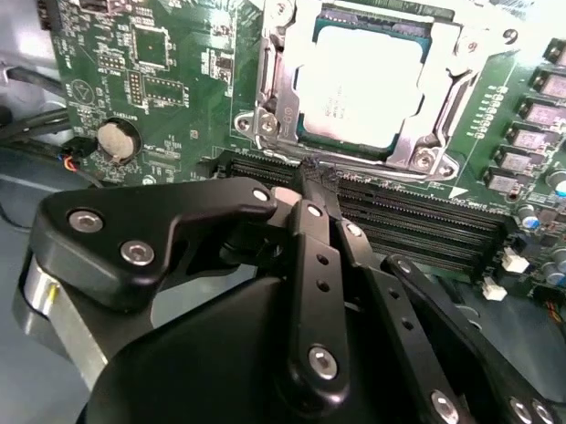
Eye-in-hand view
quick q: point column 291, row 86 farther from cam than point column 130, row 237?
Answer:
Yes
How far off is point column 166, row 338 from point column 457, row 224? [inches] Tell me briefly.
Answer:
roughly 6.0 inches
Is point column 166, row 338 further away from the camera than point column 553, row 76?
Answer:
No
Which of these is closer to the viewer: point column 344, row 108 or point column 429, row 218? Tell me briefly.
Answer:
Point column 344, row 108 is closer.
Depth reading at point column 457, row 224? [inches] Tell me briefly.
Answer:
6.8 inches.
